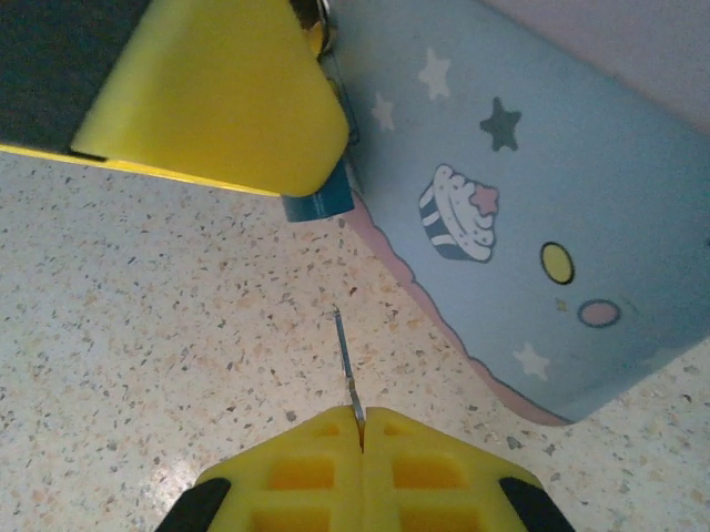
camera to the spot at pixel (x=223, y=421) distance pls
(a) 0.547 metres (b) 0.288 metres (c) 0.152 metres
(c)
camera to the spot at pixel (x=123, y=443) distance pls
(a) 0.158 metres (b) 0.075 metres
(a)
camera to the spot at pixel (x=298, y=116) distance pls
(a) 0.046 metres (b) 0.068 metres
(b)
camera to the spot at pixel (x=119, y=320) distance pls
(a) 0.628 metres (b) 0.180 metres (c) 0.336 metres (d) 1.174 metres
(b)
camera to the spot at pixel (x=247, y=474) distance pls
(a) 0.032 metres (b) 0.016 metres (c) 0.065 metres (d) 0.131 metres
(c)
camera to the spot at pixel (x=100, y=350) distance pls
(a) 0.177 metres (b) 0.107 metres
(a)
